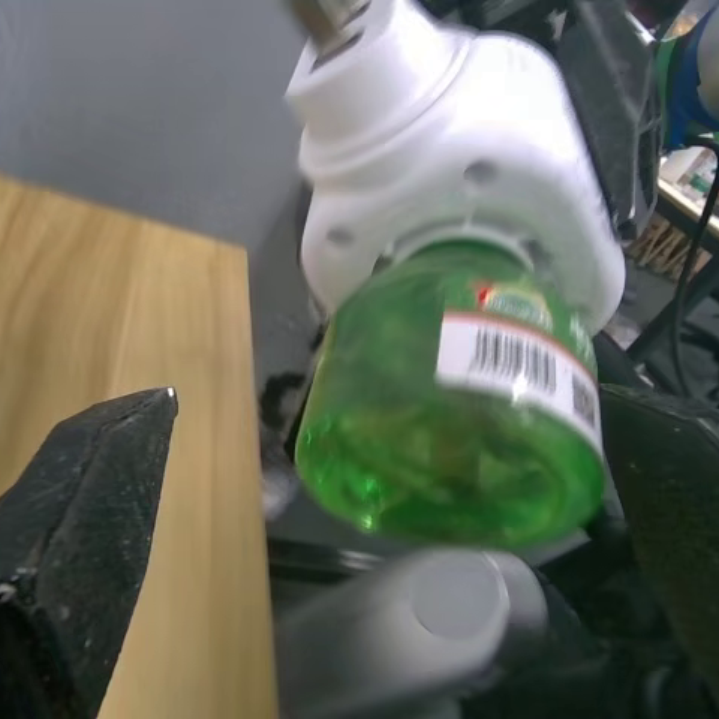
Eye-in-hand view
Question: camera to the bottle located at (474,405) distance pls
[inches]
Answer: 3.0

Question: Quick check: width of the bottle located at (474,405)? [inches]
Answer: 1.7

